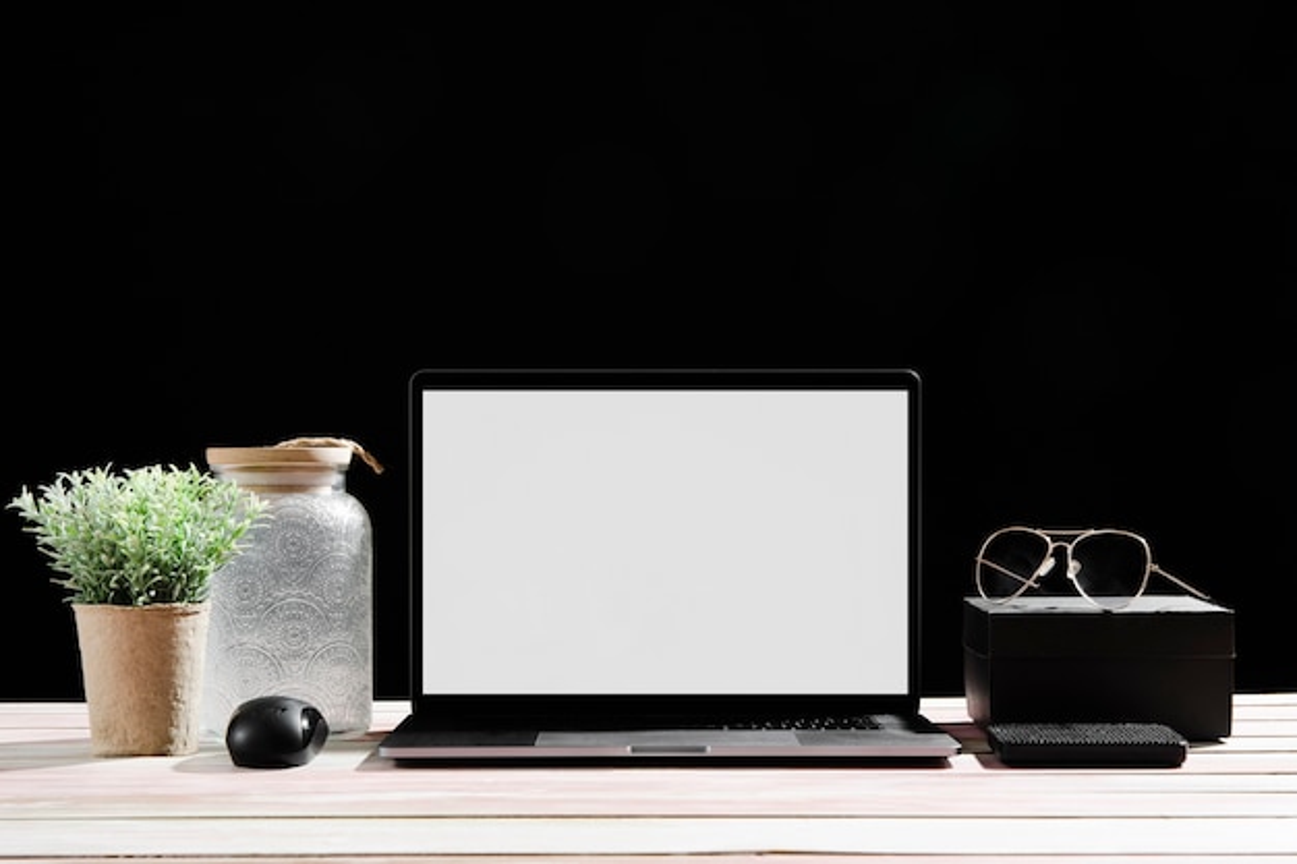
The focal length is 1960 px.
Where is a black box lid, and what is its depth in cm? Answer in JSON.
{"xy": [1099, 628], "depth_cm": 130.8}
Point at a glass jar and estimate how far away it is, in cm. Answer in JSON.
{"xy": [295, 589], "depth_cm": 132.0}
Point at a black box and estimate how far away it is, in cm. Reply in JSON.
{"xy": [1101, 664], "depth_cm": 130.8}
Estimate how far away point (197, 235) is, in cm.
155.9
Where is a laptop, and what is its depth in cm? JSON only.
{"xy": [664, 568], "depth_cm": 133.4}
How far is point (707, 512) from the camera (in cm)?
133.5
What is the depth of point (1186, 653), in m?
1.309
